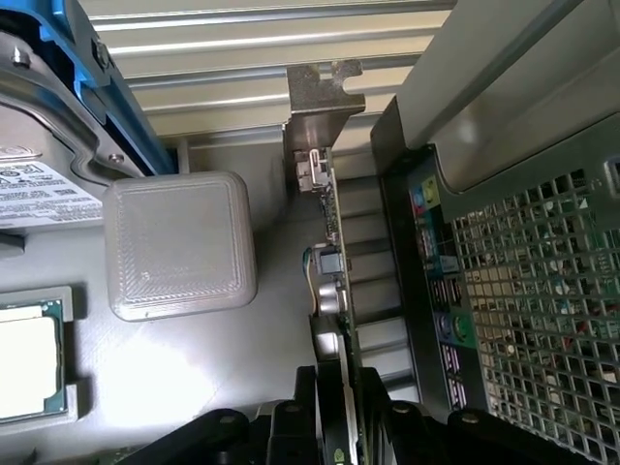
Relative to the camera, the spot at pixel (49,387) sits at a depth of 179 mm.
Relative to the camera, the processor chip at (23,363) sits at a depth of 179 mm.
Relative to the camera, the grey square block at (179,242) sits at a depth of 76 mm.
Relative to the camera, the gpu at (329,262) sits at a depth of 132 mm.
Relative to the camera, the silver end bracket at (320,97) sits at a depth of 99 mm.
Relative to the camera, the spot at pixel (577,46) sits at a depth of 99 mm.
